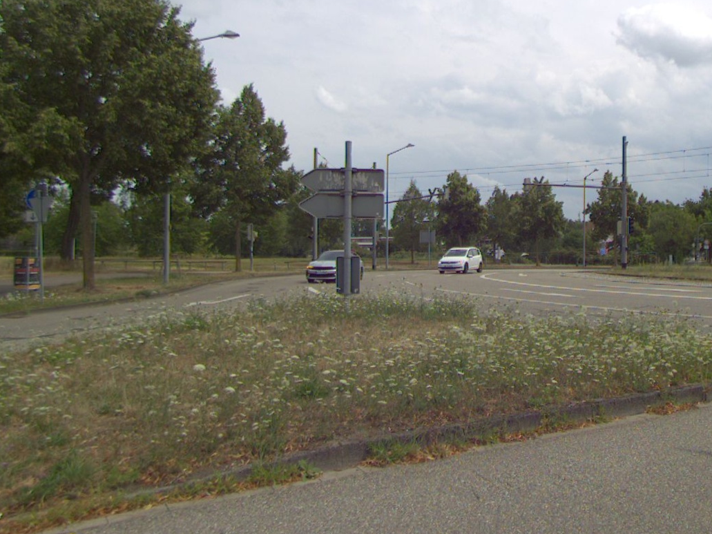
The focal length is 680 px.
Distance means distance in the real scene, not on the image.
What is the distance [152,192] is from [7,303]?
1569 centimetres

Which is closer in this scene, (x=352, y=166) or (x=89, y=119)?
(x=352, y=166)

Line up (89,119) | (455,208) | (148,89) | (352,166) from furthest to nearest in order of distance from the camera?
1. (455,208)
2. (89,119)
3. (148,89)
4. (352,166)

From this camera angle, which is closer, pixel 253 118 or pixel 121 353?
pixel 121 353

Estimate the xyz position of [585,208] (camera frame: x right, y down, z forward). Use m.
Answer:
(26.24, -6.30, 74.80)

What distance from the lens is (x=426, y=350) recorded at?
751 cm

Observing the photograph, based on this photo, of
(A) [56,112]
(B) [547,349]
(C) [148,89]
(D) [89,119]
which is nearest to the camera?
(B) [547,349]

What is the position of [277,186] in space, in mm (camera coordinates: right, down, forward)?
(-4793, -4875, 43715)

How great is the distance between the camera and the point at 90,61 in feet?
70.6

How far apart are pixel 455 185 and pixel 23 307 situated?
52.0 m

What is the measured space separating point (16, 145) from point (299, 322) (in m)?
12.7

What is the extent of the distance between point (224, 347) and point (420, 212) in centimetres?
6517

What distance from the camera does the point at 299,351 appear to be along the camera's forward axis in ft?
27.8

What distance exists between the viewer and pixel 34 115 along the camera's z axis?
20390 mm

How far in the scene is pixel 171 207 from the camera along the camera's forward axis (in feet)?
109

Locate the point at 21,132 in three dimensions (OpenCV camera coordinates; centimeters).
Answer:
(-933, -367, 2050)

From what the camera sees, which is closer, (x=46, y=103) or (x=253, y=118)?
(x=46, y=103)

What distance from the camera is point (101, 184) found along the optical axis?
2725 cm

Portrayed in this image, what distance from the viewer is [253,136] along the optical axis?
140 feet

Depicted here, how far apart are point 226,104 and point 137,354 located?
36.2 meters

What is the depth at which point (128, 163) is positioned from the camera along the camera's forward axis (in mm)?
26719

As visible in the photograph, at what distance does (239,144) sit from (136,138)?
19523 mm

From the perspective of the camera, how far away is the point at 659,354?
685cm
